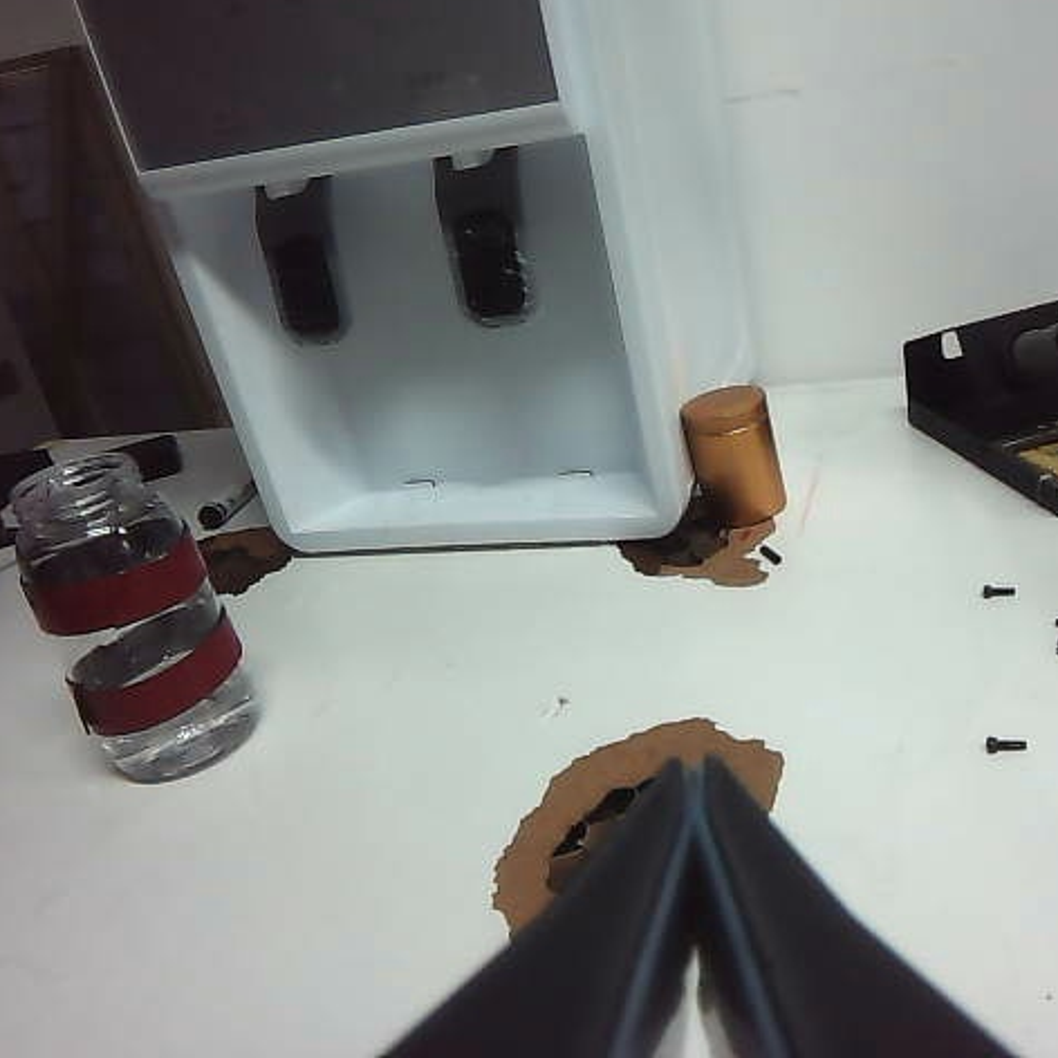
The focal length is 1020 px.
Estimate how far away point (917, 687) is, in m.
0.407
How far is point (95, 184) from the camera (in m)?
1.969
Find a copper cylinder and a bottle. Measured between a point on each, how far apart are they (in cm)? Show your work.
Copper cylinder: at (722, 420), depth ≈ 54.0 cm
Bottle: at (110, 563), depth ≈ 39.4 cm
Offset in the image plane ≈ 25.2 cm
Depth offset = 54.0 − 39.4 = 14.6 cm
Distance = √(offset in the image plane² + depth offset²) = √(25.2² + 14.6²) = 29.1 cm
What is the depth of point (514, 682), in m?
0.458
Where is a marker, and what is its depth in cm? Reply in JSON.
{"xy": [216, 514], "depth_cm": 68.8}
